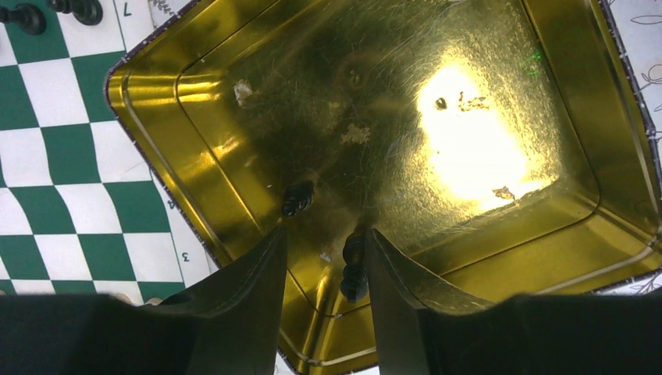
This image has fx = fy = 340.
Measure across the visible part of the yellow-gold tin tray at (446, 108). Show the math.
True span ~ 17.5 cm
Edges: (187, 215), (623, 68)
Span in the image = sqrt((623 - 187)**2 + (215 - 68)**2) = 460 px
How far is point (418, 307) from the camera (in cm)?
6.4
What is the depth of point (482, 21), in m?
0.150
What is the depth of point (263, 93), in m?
0.177
